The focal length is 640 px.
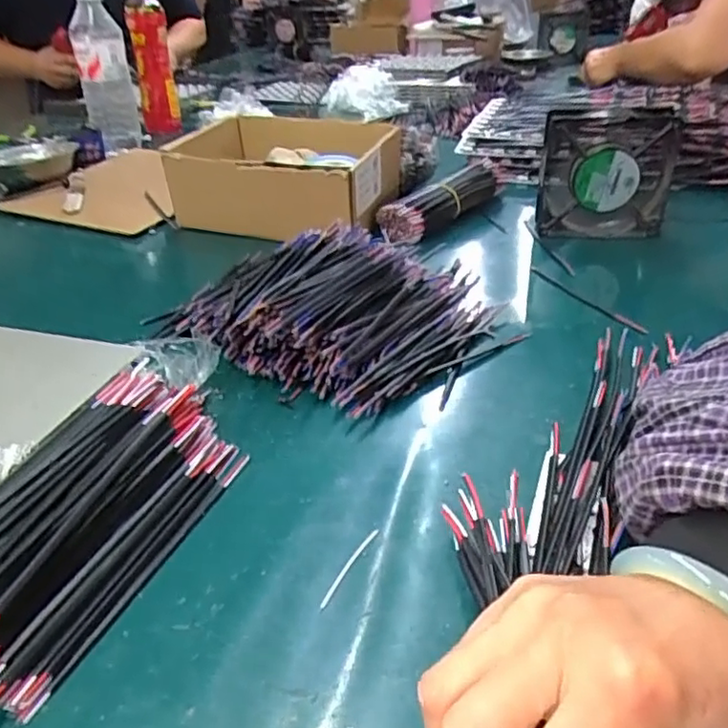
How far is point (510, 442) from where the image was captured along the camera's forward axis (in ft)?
1.30

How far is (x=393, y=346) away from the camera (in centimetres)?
47.5

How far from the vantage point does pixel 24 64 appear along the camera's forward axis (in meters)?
1.77

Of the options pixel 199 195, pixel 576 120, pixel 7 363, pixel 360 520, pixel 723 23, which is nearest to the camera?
pixel 360 520

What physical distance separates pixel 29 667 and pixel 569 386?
0.35m

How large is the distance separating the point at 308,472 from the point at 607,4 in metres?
2.36

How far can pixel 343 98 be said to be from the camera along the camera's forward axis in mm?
1352

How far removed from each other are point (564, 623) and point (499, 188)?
62.7 cm

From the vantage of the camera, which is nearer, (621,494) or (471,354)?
(621,494)

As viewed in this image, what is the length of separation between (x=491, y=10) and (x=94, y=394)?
1.83m

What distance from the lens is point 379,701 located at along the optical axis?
0.26 meters

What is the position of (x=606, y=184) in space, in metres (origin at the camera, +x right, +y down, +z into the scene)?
(0.239, -0.177, 0.632)

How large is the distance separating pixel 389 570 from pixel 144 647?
11.9 centimetres

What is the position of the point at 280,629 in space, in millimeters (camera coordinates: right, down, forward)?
(-39, 122, 294)

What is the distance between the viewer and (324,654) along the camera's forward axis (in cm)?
28.2

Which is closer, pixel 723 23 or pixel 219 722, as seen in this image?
pixel 219 722

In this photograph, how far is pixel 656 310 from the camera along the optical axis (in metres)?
0.69

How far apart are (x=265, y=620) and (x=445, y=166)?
74.2 centimetres

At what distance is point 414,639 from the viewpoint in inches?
11.32

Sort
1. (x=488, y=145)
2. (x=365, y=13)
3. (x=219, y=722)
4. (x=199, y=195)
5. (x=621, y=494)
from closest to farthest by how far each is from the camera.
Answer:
(x=219, y=722) → (x=621, y=494) → (x=199, y=195) → (x=488, y=145) → (x=365, y=13)

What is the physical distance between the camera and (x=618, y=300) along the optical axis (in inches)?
26.86

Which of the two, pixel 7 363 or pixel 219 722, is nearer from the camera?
pixel 219 722

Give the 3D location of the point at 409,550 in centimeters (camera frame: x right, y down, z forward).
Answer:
(2.4, 9.7, 33.2)
